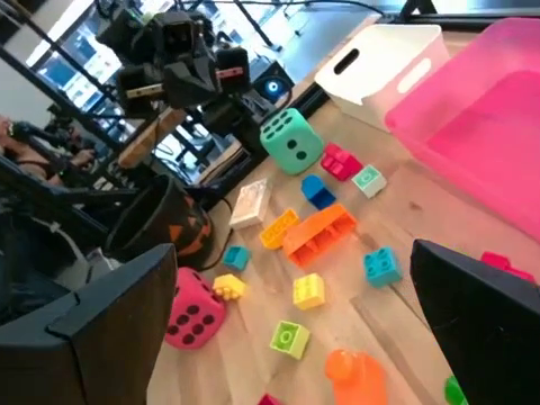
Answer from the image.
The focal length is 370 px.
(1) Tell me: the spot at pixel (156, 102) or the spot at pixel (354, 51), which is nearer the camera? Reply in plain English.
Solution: The spot at pixel (156, 102), it seems.
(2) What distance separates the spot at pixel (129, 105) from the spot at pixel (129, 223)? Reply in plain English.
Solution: Approximately 0.287 meters.
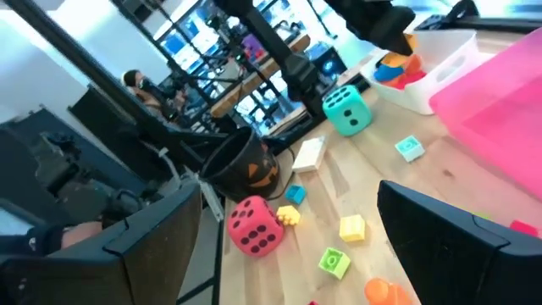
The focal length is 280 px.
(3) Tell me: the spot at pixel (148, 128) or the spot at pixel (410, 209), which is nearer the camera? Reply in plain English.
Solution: The spot at pixel (410, 209), it seems.
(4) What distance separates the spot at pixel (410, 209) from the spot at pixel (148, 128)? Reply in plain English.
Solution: Approximately 0.710 meters.
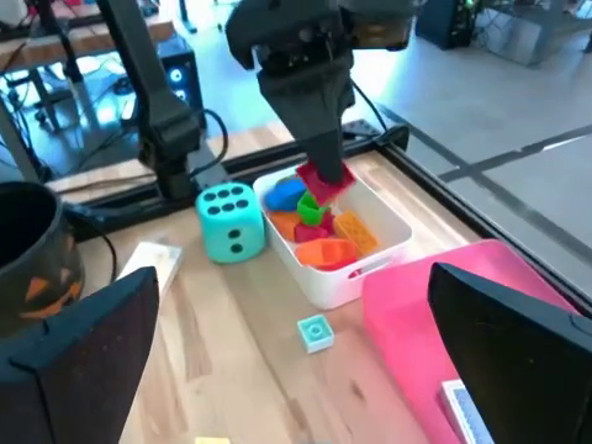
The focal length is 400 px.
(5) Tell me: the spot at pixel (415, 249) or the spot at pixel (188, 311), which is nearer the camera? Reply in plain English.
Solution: The spot at pixel (188, 311), it seems.
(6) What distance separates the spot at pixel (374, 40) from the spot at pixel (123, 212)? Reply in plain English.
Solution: Approximately 0.456 meters.
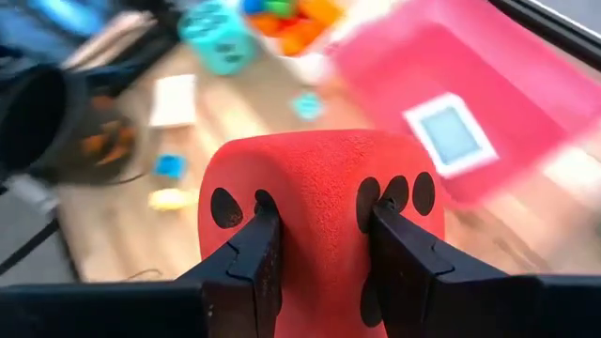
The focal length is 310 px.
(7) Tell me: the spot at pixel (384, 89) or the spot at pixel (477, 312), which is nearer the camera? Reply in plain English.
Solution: The spot at pixel (477, 312), it seems.
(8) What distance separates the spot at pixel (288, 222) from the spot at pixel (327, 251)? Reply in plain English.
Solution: Approximately 0.014 meters.
